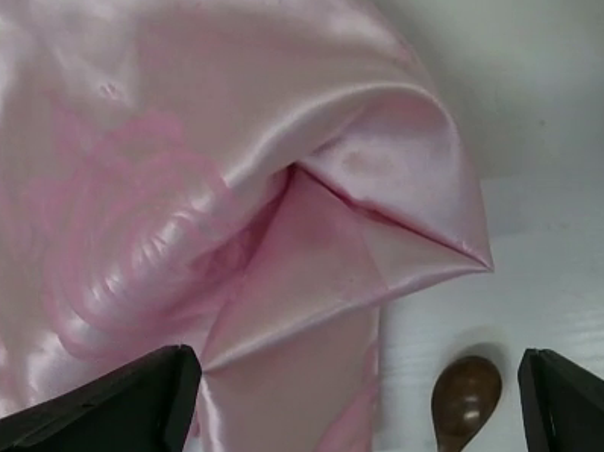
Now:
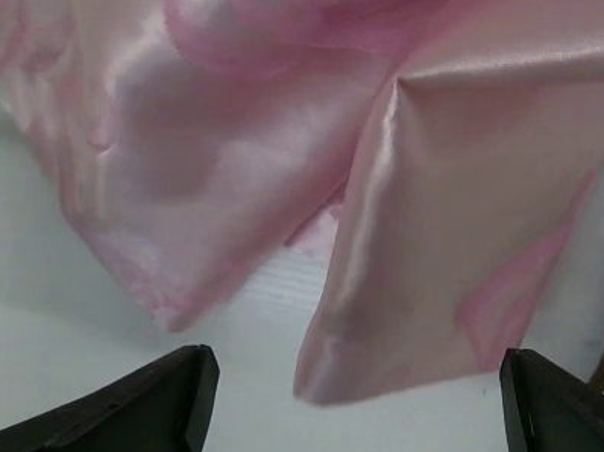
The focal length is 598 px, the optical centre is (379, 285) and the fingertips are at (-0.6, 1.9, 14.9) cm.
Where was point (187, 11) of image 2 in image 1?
[71, 334]
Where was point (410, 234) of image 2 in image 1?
[251, 437]
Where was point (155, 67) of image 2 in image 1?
[64, 368]
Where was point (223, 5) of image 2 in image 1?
[91, 329]
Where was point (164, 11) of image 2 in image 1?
[57, 334]
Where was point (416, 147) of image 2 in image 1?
[230, 396]
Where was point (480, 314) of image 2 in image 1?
out of view
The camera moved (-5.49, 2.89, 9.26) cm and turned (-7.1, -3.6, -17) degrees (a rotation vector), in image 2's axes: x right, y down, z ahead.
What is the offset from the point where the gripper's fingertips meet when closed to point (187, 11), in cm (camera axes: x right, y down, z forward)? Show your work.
In image 1: (71, 334)
Lens distortion: small
Corrected for the turn = (71, 334) rotated by (7.1, 3.6, 17) degrees = (125, 176)
Parallax in y = 176 - 11 = 165 px
Pixels from centre = 176 - 285 = -109 px
Depth = (focal length * move down - pixels from centre * move ahead) / parallax = (598 * 2.89 - (-109) * 9.26) / 165 = (1728.22 - (-1009.34)) / 165 = 2737.56 / 165 = 16.6 cm
Right of the camera = (x - centre x) * depth / focal length = (187 - 379) * 16.6 / 598 = -5.3 cm
Down from the camera = (y - centre y) * depth / focal length = (11 - 285) * 16.6 / 598 = -7.6 cm
From the fingertips = (right, down, depth) - fingertips = (-5.3, -7.6, 16.6) - (-0.6, 1.9, 14.9) = (-4.7, -9.5, 1.7) cm
Would closing now pinch that exact spot? no
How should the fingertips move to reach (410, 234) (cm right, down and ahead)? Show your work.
In image 1: (251, 437)
Lens distortion: small
Corrected for the turn = (251, 437) rotated by (7.1, 3.6, 17) degrees = (265, 323)
Parallax in x = 265 - 410 = -145 px
Pixels from centre = 265 - 379 = -114 px
Depth = (focal length * move right - pixels from centre * move ahead) / parallax = (598 * (-5.49) - (-114) * 9.26) / (-145) = (-3283.02 - (-1055.64)) / (-145) = -2227.38 / (-145) = 15.4 cm
Right of the camera = (x - centre x) * depth / focal length = (410 - 379) * 15.4 / 598 = 0.8 cm
Down from the camera = (y - centre y) * depth / focal length = (234 - 285) * 15.4 / 598 = -1.3 cm
From the fingertips = (right, down, depth) - fingertips = (0.8, -1.3, 15.4) - (-0.6, 1.9, 14.9) = (1.4, -3.2, 0.5) cm
Would closing now pinch that exact spot? no
